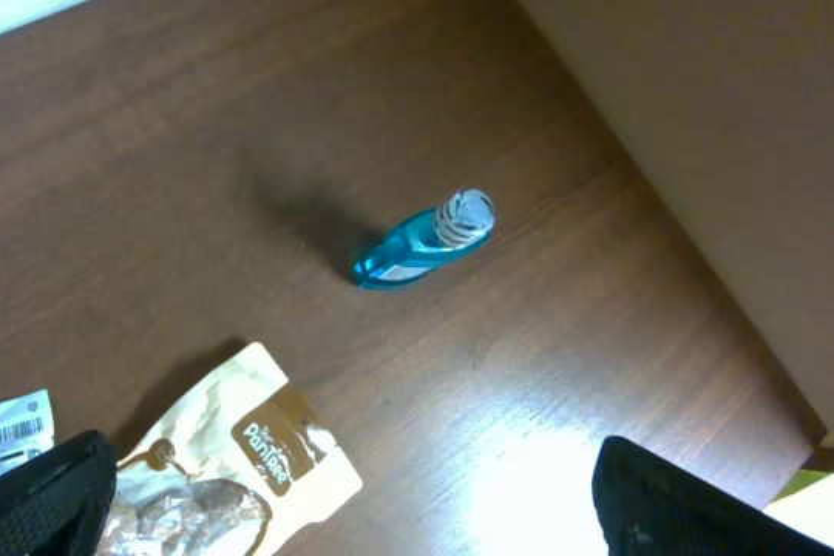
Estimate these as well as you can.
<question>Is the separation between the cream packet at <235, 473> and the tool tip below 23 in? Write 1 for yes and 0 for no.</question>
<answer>1</answer>
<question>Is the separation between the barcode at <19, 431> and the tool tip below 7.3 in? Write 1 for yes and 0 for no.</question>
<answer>0</answer>
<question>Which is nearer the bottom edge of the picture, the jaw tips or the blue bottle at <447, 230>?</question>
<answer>the jaw tips</answer>
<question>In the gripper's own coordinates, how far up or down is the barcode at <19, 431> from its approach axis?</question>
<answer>down: 7.5 in</answer>
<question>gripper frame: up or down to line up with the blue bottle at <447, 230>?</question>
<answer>down</answer>
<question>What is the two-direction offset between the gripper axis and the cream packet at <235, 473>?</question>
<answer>left: 3.6 in, down: 8.9 in</answer>
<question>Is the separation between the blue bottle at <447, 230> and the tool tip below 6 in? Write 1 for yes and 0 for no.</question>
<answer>0</answer>
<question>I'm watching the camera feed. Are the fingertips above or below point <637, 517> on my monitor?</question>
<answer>above</answer>
